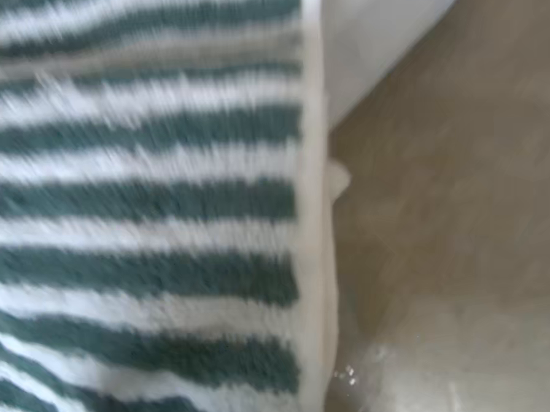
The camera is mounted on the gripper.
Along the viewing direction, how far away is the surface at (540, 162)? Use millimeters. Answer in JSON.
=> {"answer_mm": 141}
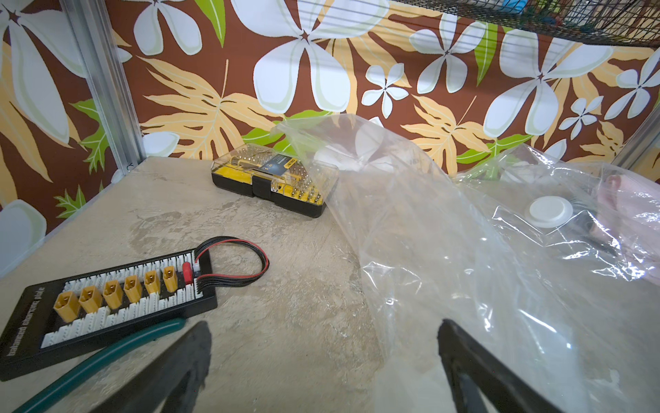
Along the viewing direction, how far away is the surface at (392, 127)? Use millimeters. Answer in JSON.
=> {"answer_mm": 507}
